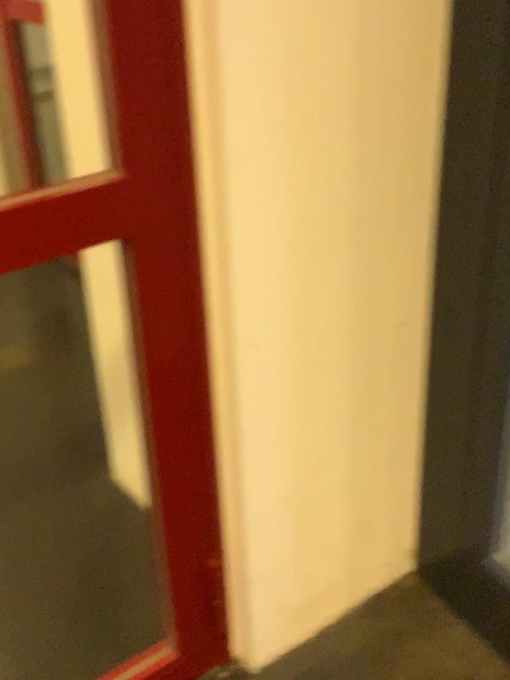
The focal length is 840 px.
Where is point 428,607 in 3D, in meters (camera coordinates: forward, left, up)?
(1.95, -0.39, -0.60)

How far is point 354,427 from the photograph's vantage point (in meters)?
1.67

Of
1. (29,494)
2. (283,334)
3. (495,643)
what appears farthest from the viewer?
(29,494)

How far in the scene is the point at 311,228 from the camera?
1.41 meters

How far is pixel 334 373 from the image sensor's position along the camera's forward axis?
1.55 metres

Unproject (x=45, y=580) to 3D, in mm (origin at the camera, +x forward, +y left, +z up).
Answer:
(2044, 505, -578)

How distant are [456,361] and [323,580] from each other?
1.85 ft

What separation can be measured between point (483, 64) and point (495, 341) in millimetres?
560

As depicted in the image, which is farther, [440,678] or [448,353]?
[440,678]

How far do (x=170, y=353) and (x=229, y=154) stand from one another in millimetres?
361

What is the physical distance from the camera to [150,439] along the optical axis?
4.85 ft

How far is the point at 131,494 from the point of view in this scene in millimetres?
2049

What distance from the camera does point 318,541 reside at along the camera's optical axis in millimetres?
1750

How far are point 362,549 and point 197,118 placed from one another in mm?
1088

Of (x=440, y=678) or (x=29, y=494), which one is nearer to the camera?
(x=440, y=678)

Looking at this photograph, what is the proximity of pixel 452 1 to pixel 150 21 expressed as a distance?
493mm

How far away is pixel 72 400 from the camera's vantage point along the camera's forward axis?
8.94 ft

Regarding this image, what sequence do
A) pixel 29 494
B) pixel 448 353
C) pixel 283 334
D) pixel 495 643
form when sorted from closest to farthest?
1. pixel 283 334
2. pixel 448 353
3. pixel 495 643
4. pixel 29 494

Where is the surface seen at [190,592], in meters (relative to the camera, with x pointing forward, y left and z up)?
(1.69, 0.13, -0.50)

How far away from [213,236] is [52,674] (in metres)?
1.04

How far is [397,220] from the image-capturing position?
59.4 inches

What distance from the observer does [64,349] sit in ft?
9.99
